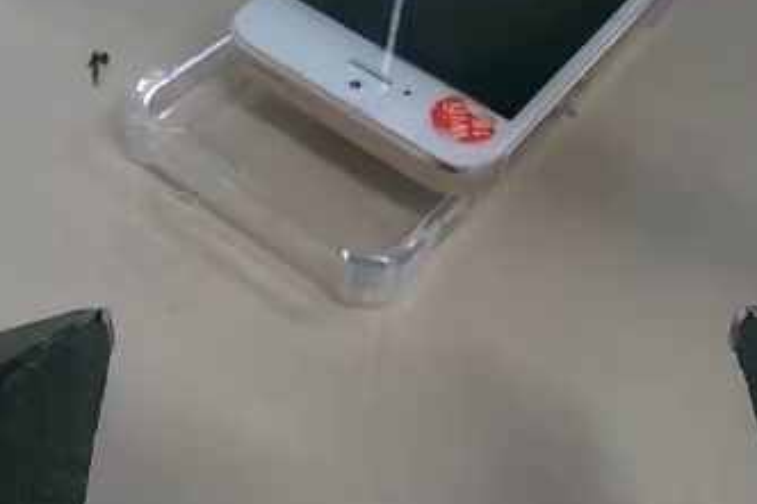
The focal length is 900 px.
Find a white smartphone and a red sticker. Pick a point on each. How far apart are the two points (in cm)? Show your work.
White smartphone: pixel (438, 33), depth: about 16.8 cm
Red sticker: pixel (452, 117), depth: about 15.5 cm
Difference in the image plane: about 1.9 cm
Depth difference = 16.8 - 15.5 = 1.3 cm
Distance = sqrt(difference in the image plane^2 + depth difference^2) = sqrt(1.9^2 + 1.3^2) = 2.3 cm
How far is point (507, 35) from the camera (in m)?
0.170
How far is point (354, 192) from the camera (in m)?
0.162
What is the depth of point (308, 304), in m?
0.147
